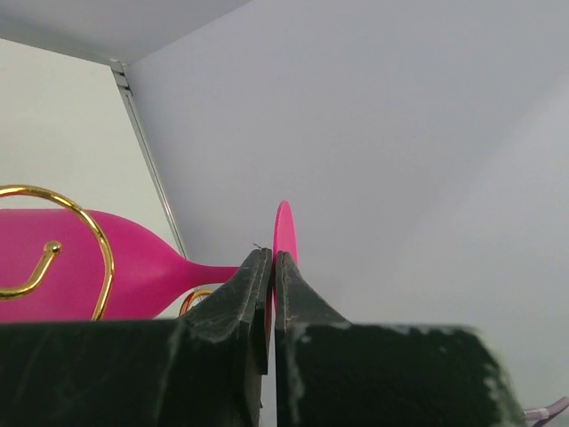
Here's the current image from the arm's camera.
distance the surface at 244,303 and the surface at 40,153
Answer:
52.9 cm.
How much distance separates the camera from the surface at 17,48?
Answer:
48.9 cm.
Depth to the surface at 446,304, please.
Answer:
70.2 cm.
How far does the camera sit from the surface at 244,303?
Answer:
8.7 cm.
